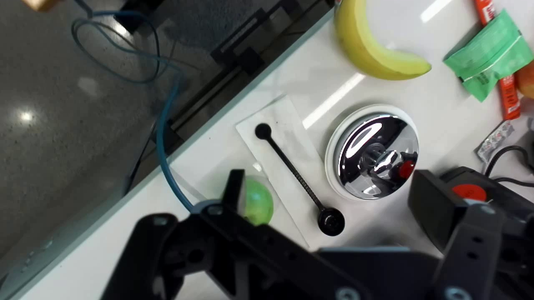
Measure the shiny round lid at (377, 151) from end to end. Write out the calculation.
True size: about 12.4 cm
Endpoints: (346, 190), (404, 120)
Size in the image = sqrt((404 - 346)^2 + (190 - 120)^2) = 91 px
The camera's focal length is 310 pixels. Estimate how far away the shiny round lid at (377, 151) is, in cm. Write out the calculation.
Distance = focal length * true size / size in the image = 310 * 12.4 / 91 = 42.2 cm
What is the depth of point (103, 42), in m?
1.077
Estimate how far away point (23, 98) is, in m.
1.090
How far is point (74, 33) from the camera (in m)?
1.049
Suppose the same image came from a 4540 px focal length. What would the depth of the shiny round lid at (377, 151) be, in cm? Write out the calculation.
Distance = focal length * true size / size in the image = 4540 * 12.4 / 91 = 618.6 cm
